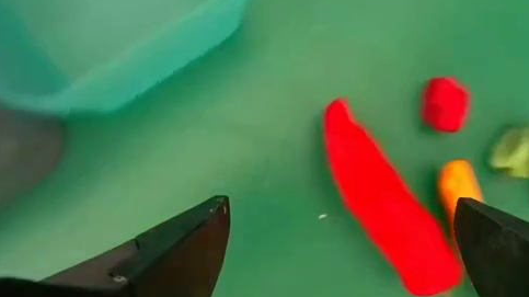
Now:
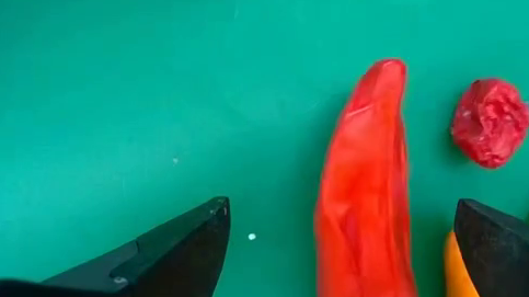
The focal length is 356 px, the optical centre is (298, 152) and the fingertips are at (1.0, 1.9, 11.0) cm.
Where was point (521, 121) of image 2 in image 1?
[466, 101]
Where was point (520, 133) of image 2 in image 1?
[467, 107]
